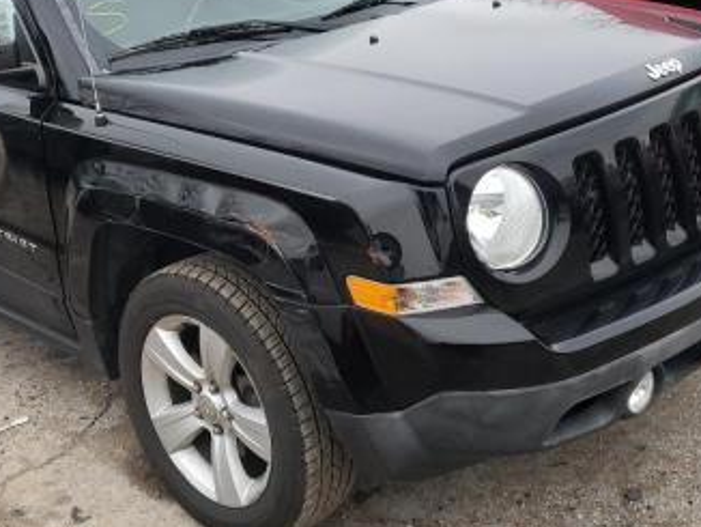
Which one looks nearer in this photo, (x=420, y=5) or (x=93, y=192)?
(x=93, y=192)

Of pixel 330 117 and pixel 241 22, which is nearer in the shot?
pixel 330 117

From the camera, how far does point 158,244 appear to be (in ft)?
9.74

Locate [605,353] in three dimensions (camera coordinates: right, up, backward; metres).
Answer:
(0.56, -0.20, -2.53)

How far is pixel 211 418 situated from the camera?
2.96m

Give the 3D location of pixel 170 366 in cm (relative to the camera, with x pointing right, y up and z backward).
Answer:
(-47, -27, -298)

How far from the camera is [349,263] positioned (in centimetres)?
244

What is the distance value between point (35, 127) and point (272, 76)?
29.7 inches

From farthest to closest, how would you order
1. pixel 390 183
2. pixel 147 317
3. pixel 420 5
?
pixel 420 5 → pixel 147 317 → pixel 390 183

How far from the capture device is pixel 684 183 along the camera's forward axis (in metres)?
2.81

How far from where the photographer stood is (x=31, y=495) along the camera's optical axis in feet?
11.1

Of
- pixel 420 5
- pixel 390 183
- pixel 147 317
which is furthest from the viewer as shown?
pixel 420 5

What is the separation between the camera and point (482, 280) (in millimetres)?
2451

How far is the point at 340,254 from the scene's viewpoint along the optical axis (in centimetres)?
245

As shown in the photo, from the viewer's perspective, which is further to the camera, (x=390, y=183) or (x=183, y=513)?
(x=183, y=513)

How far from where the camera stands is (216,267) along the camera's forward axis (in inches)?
110

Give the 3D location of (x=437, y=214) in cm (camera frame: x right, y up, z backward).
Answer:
(18, 11, -240)

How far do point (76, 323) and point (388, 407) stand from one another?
1220 mm

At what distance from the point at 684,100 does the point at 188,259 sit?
132 centimetres

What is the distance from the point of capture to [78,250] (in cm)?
312

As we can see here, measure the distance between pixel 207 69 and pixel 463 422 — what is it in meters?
1.18

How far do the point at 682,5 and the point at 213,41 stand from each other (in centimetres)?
249

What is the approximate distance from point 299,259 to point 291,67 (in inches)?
25.7
